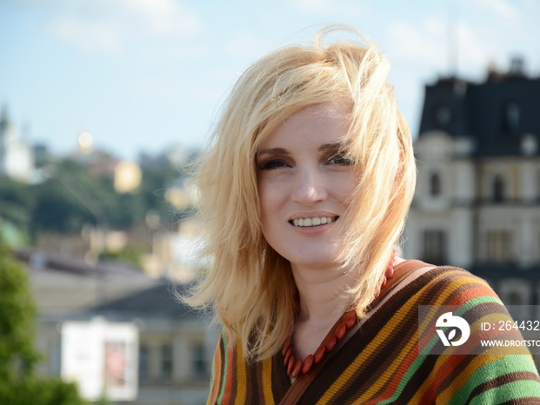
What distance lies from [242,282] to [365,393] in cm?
71

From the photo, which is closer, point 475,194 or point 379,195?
point 379,195

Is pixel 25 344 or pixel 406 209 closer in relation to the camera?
pixel 406 209

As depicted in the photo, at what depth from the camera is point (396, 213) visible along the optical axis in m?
2.96

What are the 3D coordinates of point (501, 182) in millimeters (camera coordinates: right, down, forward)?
(14185, -1253, 71058)

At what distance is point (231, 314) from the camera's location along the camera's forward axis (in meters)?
3.44

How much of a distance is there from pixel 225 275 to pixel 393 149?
0.70 m

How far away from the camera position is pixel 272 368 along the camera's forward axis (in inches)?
127

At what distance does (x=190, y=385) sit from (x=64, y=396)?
1832cm

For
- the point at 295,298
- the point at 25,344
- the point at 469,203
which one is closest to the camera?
the point at 295,298

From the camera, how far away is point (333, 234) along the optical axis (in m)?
2.95

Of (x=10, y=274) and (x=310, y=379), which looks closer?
(x=310, y=379)

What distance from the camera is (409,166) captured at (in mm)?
2973

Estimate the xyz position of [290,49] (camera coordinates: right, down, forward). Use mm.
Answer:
(55, -404, 3052)

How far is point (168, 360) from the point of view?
2423 inches

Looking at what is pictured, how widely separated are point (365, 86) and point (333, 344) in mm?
661

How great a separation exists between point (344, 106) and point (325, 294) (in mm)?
539

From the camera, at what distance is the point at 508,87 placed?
68.1 metres

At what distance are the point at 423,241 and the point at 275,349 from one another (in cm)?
6876

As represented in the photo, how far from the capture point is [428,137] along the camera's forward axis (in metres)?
68.7

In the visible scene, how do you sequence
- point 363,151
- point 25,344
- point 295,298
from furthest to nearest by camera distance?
point 25,344, point 295,298, point 363,151

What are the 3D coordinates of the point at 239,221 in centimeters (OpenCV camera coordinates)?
(-8, 5, 316)

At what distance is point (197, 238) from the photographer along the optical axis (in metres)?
3.37
